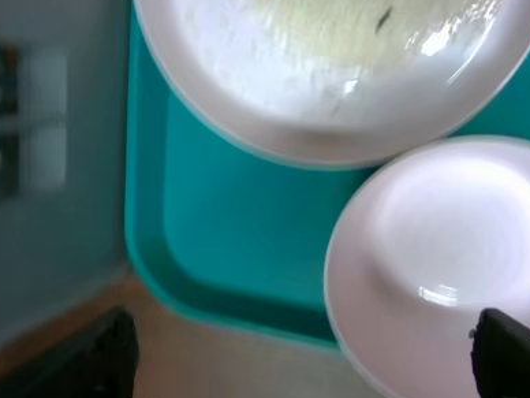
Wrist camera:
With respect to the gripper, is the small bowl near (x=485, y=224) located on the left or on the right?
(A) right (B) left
A
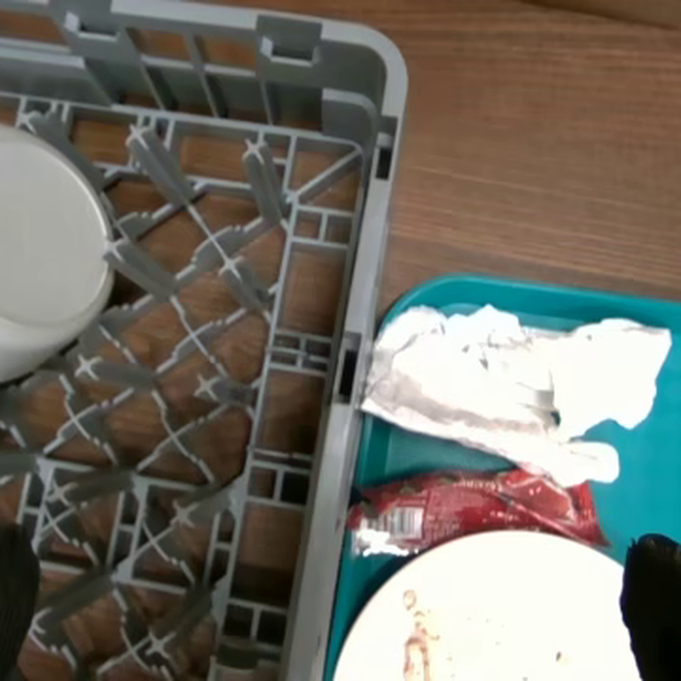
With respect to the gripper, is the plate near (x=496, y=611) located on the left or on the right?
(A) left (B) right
B
